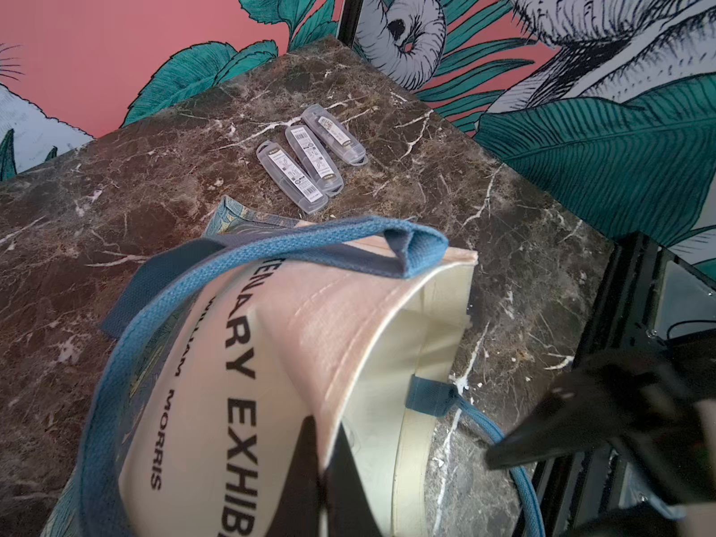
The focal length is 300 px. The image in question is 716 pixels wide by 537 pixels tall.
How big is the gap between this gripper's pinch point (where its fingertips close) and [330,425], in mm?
19

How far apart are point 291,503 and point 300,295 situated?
0.06 m

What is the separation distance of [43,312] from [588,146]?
0.88 metres

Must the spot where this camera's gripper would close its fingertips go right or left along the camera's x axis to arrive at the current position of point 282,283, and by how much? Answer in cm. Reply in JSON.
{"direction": "left", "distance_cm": 1.8}

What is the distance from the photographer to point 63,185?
0.36 meters

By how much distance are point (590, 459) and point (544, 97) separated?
1.853 feet

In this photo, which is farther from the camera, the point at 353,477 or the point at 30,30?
the point at 30,30

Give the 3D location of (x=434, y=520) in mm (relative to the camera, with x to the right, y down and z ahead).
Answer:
(77, 244, 331)

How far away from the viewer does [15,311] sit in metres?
0.28

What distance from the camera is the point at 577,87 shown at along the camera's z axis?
57.7cm

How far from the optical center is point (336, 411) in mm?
80

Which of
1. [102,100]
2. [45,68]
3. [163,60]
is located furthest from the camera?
[163,60]

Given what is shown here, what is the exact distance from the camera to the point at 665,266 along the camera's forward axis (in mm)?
610

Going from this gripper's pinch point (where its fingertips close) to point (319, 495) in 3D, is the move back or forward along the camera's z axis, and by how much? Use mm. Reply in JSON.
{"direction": "back", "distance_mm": 25}

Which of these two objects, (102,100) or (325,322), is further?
(102,100)

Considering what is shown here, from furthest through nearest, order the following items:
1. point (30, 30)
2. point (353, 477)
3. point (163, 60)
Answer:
point (163, 60) > point (30, 30) > point (353, 477)

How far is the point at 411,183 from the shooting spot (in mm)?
539

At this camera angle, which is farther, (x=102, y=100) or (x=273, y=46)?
(x=273, y=46)

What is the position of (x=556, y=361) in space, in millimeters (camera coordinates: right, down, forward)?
(275, 122, 464)

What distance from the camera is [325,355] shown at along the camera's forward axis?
0.09m

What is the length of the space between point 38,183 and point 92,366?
0.26m

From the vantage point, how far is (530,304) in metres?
0.50

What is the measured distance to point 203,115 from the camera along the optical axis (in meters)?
0.48

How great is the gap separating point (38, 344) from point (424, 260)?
40.6cm

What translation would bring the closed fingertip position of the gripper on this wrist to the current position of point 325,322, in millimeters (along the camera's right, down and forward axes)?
(1, -32, 0)

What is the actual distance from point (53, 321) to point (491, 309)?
0.55 metres

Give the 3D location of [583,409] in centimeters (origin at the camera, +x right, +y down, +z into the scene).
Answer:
(10.8, 6.4, 16.2)
